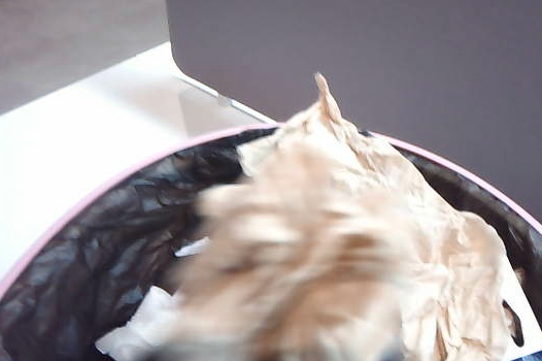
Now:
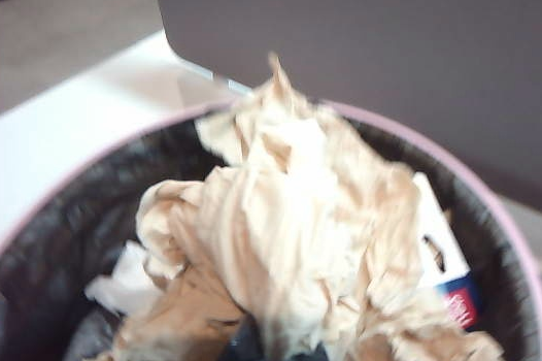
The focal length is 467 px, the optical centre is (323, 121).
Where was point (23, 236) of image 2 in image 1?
[32, 274]
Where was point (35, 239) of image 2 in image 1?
[46, 279]
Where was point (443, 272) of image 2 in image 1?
[520, 346]
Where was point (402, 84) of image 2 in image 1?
[425, 115]
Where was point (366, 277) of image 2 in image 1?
[447, 350]
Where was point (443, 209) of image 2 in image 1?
[514, 268]
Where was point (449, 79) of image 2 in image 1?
[478, 114]
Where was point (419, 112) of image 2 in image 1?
[441, 147]
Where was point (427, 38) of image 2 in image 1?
[458, 70]
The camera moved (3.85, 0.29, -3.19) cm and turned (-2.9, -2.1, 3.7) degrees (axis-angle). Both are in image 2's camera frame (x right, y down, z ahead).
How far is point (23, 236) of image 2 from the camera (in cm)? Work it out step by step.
In image 1: (32, 274)
Lens distortion: small
With the camera's turn undone = (32, 274) rotated by (2.9, 2.1, -3.7) degrees = (69, 262)
Shift in x = 69 − 23 = 46 px
Pixels from centre = 69 − 323 = -254 px
Depth = (focal length × move right − pixels from centre × move ahead) / shift = (467 × 3.85 − (-254) × (-3.19)) / 46 = (1797.95 − 810.26) / 46 = 987.69 / 46 = 21.5 cm
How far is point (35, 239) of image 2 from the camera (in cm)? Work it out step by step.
In image 1: (46, 279)
Lens distortion: small
With the camera's turn undone = (46, 279) rotated by (2.9, 2.1, -3.7) degrees = (82, 266)
Shift in x = 82 − 35 = 47 px
Pixels from centre = 82 − 323 = -241 px
Depth = (focal length × move right − pixels from centre × move ahead) / shift = (467 × 3.85 − (-241) × (-3.19)) / 47 = (1797.95 − 768.79) / 47 = 1029.16 / 47 = 21.9 cm
